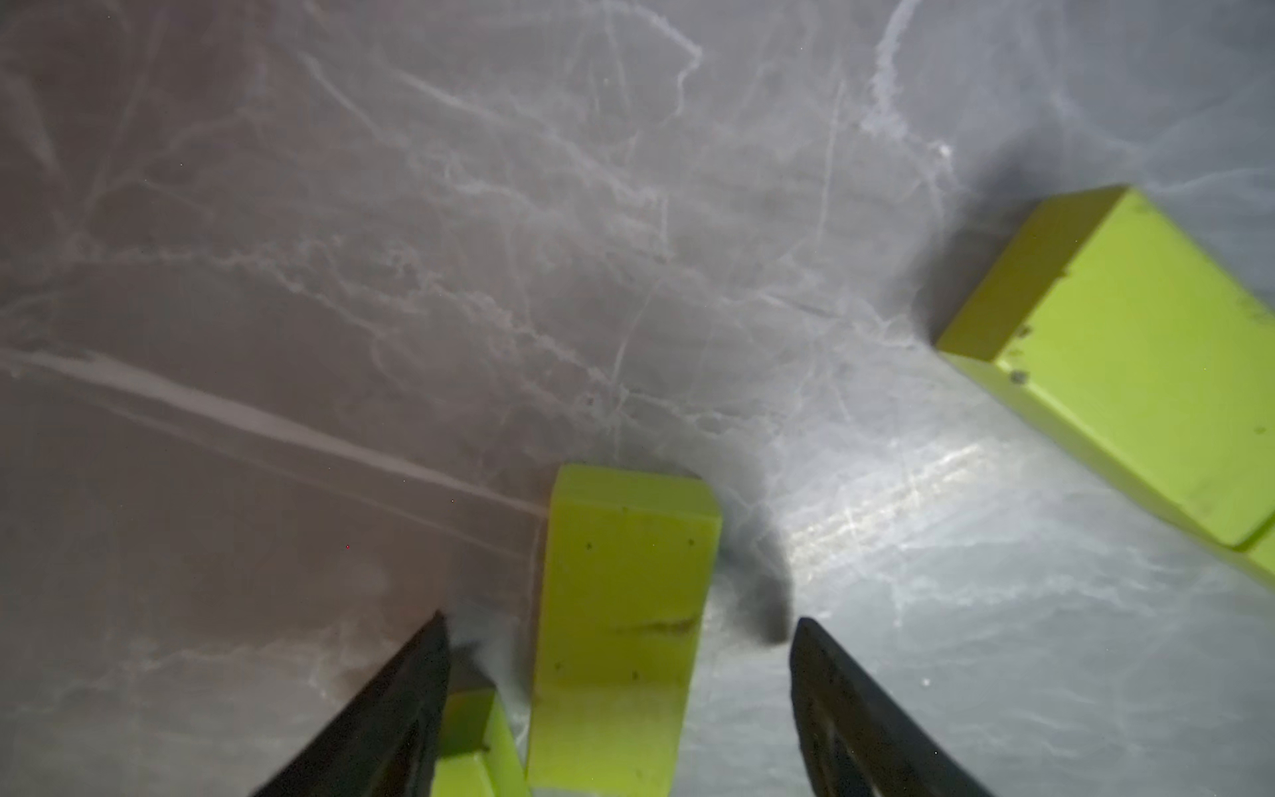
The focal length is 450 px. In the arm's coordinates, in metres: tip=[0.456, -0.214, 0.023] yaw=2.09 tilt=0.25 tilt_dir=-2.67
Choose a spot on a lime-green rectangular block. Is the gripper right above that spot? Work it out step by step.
Lime-green rectangular block: pixel (625, 552)
Spot straight below the gripper: (623, 644)
Error right in the image: about 0.001 m
Error up in the image: about 0.027 m
Image right, in the arm's axes = (cos(yaw), sin(yaw)) = (cos(2.09), sin(2.09)) = (-0.496, 0.868)
Image up, in the arm's axes = (-sin(yaw), cos(yaw)) = (-0.868, -0.496)
Move = error right * image right + error up * image up = 0.001 * (-0.496, 0.868) + 0.027 * (-0.868, -0.496) = (-0.024, -0.013) m
Target = tip + move = (0.456, -0.214) + (-0.024, -0.013) = (0.432, -0.227) m
Distance to move = sqrt((-0.024)^2 + (-0.013)^2) = 0.027 m
Lined up (within 0.02 m)? 0.027 >= 0.02, so no
